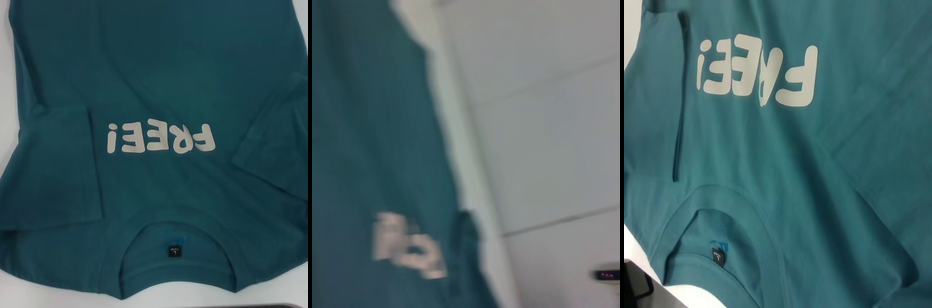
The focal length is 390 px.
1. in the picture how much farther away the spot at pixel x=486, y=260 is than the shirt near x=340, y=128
436 millimeters.
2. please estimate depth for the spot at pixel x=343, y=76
384 millimeters.
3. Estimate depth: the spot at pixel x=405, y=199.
423 millimeters.
